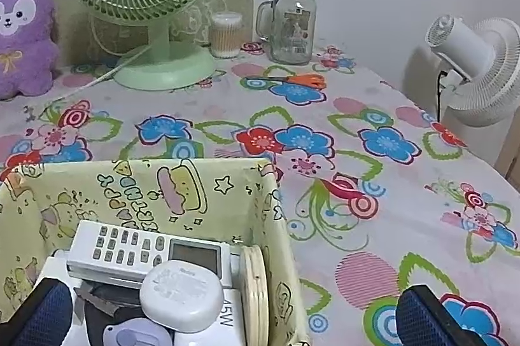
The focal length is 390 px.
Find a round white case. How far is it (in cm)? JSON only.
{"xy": [179, 295], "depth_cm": 23.0}
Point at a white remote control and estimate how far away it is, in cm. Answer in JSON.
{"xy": [125, 254], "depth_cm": 27.1}
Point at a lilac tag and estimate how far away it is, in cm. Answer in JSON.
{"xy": [132, 339], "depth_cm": 22.2}
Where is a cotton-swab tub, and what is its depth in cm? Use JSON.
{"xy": [225, 35], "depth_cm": 66.9}
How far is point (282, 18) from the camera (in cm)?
62.6
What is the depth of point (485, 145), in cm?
123.5
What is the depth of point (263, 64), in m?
0.67
